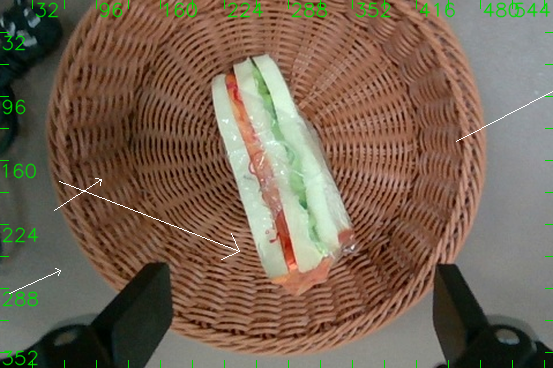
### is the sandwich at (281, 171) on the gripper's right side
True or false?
false

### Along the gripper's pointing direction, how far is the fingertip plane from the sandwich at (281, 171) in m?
0.095

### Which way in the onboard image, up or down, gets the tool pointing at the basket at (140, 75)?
up

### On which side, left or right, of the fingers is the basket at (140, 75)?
left

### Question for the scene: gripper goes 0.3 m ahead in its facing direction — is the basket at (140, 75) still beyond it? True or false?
false

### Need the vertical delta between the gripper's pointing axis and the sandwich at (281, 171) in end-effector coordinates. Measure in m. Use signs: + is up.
0.013

